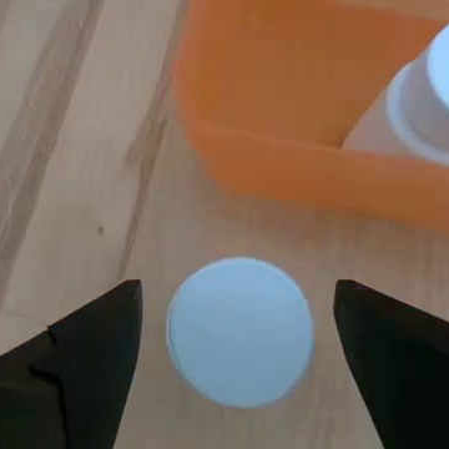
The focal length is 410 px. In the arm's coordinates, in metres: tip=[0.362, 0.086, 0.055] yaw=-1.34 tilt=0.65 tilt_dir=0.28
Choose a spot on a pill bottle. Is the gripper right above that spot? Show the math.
Pill bottle: at (241, 331)
Spot straight below the gripper: (236, 295)
Gap right in the image ≈ 0.001 m
Gap up in the image ≈ -0.009 m
Image right, in the arm's axes = (cos(yaw), sin(yaw)) = (cos(-1.34), sin(-1.34)) = (0.229, -0.973)
Image up, in the arm's axes = (-sin(yaw), cos(yaw)) = (0.973, 0.229)
Move = gap right × image right + gap up × image up = 0.001 × (0.229, -0.973) + (-0.009) × (0.973, 0.229) = (-0.009, -0.003) m
Goal = tip + move = (0.362, 0.086) + (-0.009, -0.003) = (0.353, 0.083) m
Distance to move = √((-0.009)² + (-0.003)²) = 0.009 m
Lined up (within 0.02 m)? 0.009 < 0.02, so yes
